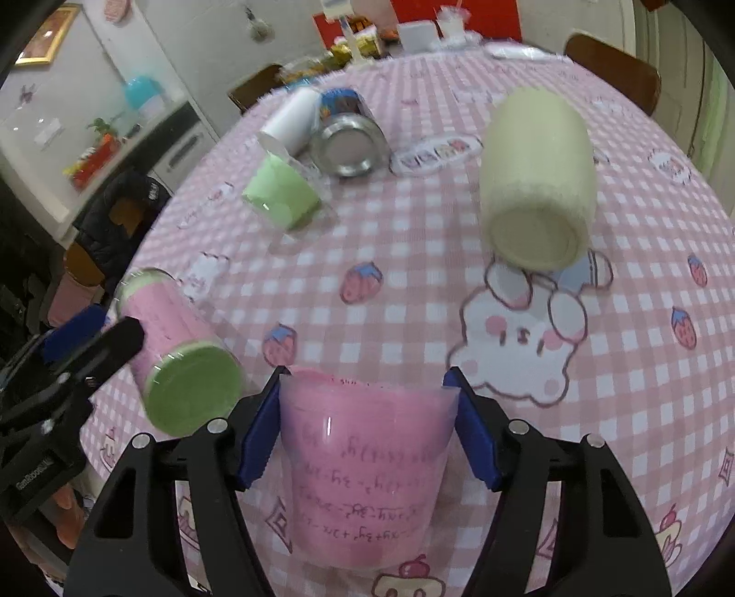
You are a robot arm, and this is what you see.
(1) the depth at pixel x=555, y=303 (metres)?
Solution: 0.135 metres or so.
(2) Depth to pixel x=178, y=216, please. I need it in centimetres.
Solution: 34.1 centimetres or so.
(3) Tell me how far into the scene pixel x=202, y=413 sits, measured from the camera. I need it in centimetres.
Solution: Around 13.5 centimetres.
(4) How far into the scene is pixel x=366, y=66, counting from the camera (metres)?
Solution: Looks like 0.501 metres.
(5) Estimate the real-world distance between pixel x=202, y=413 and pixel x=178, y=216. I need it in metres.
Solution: They're about 0.336 metres apart.
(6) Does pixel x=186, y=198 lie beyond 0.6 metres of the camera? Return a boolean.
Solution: False
